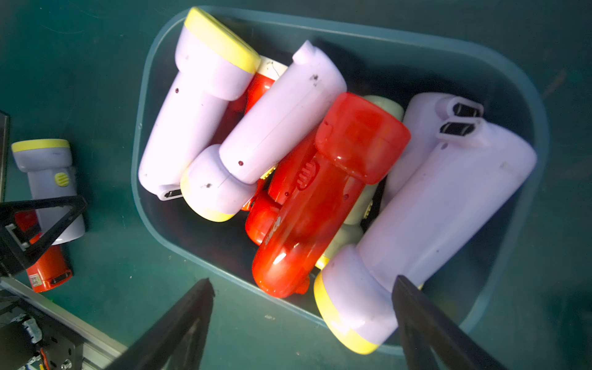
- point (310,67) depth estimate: 11.5 centimetres
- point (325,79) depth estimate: 11.6 centimetres
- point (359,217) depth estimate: 14.5 centimetres
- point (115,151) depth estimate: 25.6 centimetres
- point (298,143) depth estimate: 14.0 centimetres
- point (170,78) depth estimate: 15.9 centimetres
